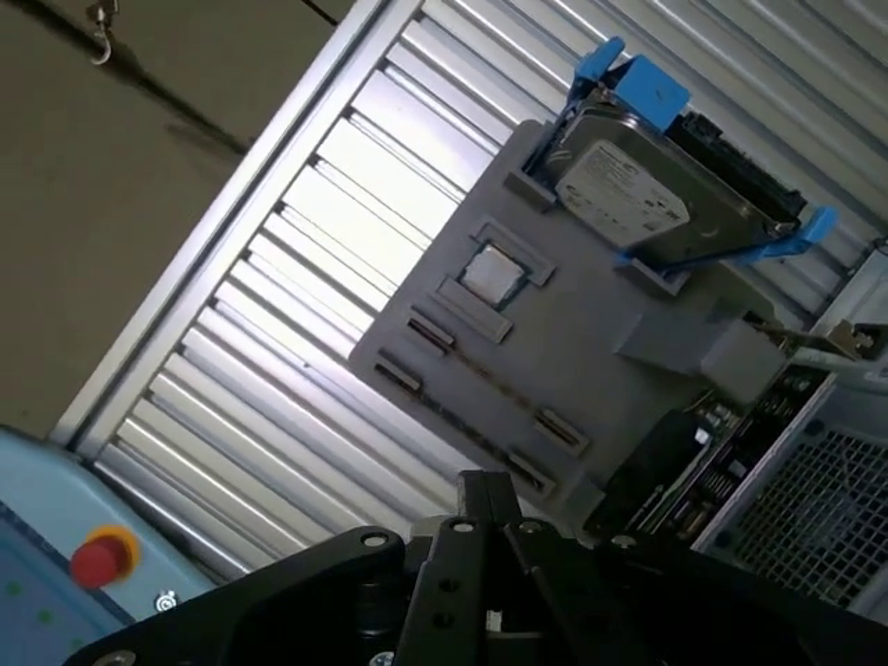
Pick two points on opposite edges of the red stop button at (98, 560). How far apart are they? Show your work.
Physical size ≈ 2.8 cm
Edge pixels: (89, 540), (109, 581)
Size in the image = √((109 - 89)² + (581 - 540)²) = 46 px
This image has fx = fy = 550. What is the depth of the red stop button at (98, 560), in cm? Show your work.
Distance from the camera = focal length × physical size / size in the image = 550 × 2.8 / 46 = 33.5 cm
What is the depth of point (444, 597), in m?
0.09
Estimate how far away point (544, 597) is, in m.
0.09
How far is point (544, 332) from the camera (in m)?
0.37
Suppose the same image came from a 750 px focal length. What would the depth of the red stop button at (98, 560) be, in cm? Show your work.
Distance from the camera = focal length × physical size / size in the image = 750 × 2.8 / 46 = 45.7 cm
